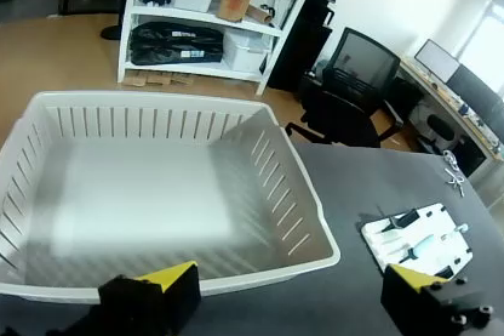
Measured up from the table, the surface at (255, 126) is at 61 millimetres.
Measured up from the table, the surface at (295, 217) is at 47 millimetres.
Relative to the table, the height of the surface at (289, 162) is 76 millimetres.
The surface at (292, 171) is 73 millimetres above the table.
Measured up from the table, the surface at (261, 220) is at 0 millimetres.
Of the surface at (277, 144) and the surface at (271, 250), the surface at (277, 144) is higher.
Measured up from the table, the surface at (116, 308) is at 173 millimetres.
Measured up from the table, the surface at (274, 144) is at 70 millimetres.
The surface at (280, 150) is 73 millimetres above the table.
